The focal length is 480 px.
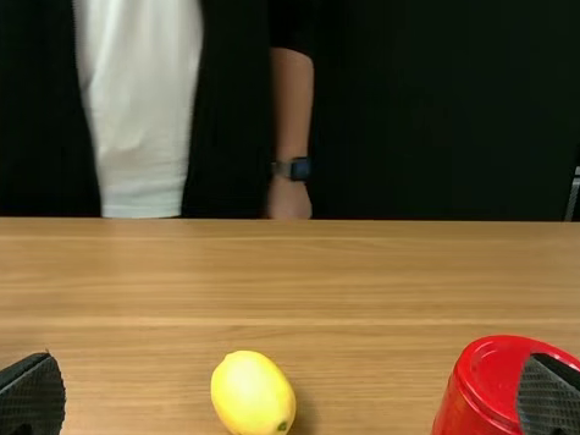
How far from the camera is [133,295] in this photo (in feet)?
1.547

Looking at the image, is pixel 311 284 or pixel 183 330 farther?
pixel 311 284

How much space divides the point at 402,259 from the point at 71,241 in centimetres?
40.0

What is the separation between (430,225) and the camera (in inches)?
25.04

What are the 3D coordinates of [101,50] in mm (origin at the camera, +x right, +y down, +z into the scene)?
(-235, -209, 583)

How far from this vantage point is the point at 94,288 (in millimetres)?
483

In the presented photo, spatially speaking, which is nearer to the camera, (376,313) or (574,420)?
(574,420)

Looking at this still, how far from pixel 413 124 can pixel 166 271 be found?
1.655 ft

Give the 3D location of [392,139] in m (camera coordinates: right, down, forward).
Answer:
(0.177, -0.134, 0.819)

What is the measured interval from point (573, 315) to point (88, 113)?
60.5 centimetres

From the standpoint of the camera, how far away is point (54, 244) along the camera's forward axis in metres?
0.570

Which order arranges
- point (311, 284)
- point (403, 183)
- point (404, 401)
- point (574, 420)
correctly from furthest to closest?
point (403, 183)
point (311, 284)
point (404, 401)
point (574, 420)

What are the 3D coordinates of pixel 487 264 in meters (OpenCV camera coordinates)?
(0.225, 0.053, 0.539)

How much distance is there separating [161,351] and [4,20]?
465 mm

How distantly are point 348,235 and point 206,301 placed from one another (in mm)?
218

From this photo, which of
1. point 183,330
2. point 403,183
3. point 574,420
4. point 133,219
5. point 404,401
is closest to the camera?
point 574,420

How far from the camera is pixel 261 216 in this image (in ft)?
2.306

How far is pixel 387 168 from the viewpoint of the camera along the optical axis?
837 mm

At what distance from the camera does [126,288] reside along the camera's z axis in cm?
48.4

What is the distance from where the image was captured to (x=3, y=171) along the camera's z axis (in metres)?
0.653

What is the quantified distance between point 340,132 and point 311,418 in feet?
1.834

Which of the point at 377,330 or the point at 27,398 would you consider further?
the point at 377,330

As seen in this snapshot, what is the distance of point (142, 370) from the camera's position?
1.222 feet
